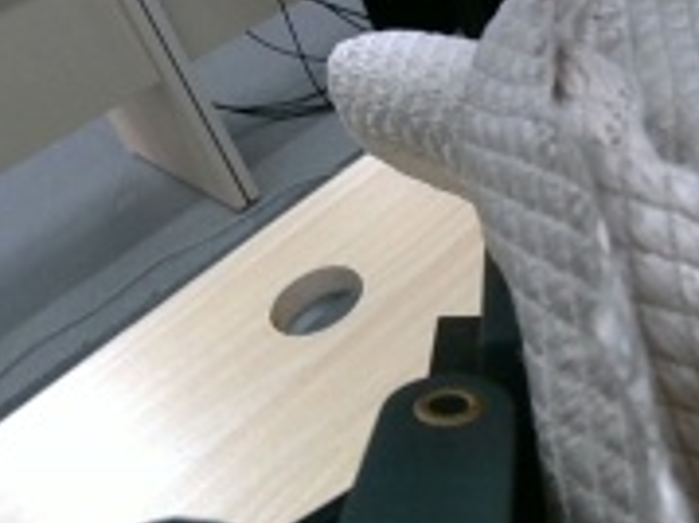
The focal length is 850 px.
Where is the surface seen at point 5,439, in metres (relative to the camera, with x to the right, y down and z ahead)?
(-0.161, 0.085, 0.459)

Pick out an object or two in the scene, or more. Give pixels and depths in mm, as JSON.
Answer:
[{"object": "white quilted cloth", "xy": [681, 310], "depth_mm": 64}]

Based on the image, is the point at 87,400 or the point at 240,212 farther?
the point at 240,212

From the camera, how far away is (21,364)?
1748 mm

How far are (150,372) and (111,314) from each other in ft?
4.451

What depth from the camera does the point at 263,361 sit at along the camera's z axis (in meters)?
0.429

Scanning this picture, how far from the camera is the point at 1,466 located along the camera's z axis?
443mm

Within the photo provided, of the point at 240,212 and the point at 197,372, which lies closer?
the point at 197,372

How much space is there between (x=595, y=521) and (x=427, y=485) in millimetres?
15

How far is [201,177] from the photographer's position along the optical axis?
1958 millimetres

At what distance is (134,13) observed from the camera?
1.611 meters

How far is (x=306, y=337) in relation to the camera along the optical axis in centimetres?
43.0

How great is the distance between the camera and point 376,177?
1.711 feet

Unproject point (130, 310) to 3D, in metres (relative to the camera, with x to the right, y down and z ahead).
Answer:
(-0.402, 0.090, 1.748)

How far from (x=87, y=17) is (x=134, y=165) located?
705mm

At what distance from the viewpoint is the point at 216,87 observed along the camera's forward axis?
94.64 inches

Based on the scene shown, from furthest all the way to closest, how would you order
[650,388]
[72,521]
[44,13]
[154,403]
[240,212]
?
[240,212], [44,13], [154,403], [72,521], [650,388]

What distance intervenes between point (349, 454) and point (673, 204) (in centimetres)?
31.0
